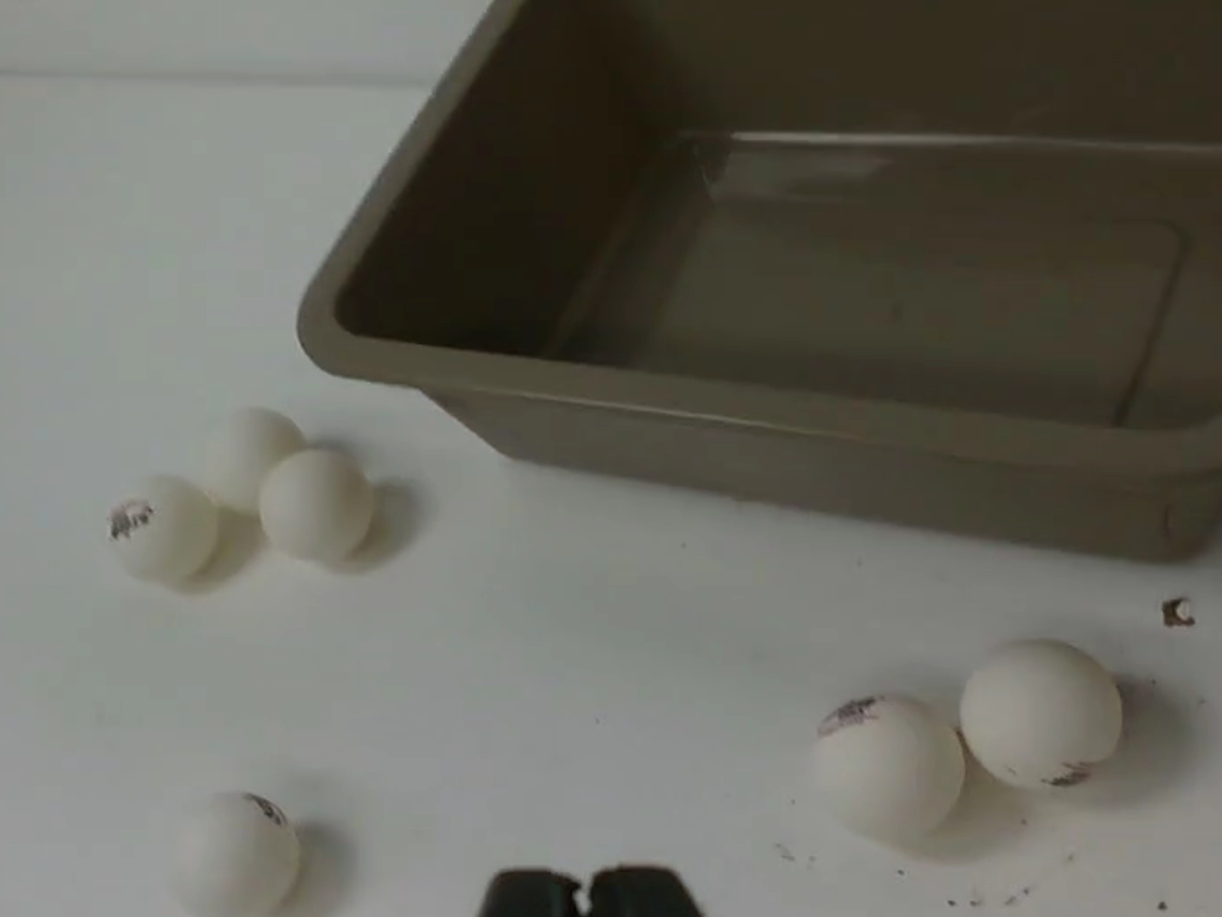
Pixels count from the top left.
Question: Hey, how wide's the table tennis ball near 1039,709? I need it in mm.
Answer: My estimate is 40 millimetres.

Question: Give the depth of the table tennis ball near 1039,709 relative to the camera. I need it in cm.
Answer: About 41.6 centimetres from the camera.

